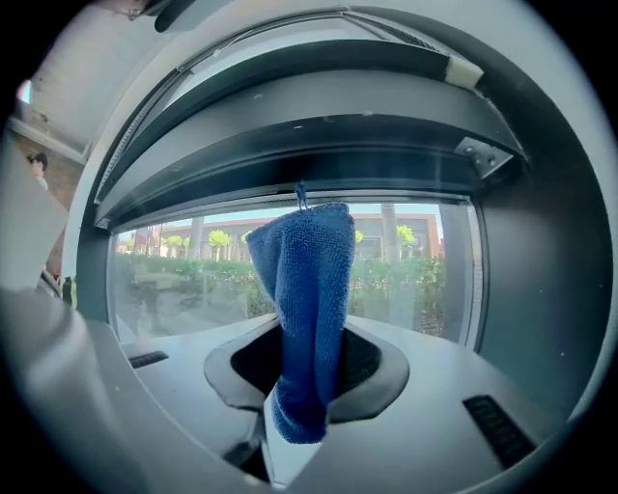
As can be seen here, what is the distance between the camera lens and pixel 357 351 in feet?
0.208

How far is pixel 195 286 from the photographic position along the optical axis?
0.679 ft

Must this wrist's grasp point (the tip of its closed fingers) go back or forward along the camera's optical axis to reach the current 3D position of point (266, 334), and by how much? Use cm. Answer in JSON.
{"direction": "back", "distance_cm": 3.6}

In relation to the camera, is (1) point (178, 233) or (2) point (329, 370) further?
(1) point (178, 233)

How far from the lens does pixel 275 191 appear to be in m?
0.138

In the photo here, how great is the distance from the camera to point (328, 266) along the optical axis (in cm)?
7.4

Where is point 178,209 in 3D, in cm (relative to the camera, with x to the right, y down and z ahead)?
(-18.8, -4.9, 16.3)

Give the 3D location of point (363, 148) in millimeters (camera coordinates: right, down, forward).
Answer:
(44, -80, 104)

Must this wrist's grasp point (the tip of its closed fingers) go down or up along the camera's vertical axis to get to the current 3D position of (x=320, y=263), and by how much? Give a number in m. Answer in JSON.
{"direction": "up", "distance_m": 0.043}

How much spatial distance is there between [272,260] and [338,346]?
0.064m

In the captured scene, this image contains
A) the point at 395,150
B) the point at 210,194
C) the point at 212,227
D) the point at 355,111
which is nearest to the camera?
the point at 355,111

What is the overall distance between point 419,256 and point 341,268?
5.61 inches

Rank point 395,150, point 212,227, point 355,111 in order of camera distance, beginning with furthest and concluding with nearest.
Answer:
point 212,227, point 395,150, point 355,111

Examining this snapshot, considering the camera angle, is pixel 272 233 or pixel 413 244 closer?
pixel 272 233

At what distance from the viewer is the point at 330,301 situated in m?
0.071

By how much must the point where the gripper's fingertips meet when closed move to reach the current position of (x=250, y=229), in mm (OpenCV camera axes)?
(-72, -73, 80)

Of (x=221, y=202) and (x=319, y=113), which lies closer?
(x=319, y=113)

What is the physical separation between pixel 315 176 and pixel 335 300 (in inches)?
4.13

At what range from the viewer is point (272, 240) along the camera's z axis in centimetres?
9.0

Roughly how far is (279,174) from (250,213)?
81mm

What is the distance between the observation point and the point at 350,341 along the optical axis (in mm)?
68

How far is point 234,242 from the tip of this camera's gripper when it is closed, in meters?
0.144

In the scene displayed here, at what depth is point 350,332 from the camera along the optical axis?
0.068 m

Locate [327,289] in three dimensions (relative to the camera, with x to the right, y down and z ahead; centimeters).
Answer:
(0.9, 2.3, 7.2)

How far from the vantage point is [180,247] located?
0.211 meters

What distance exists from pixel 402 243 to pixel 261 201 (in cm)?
17.2

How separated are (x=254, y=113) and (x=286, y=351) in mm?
160
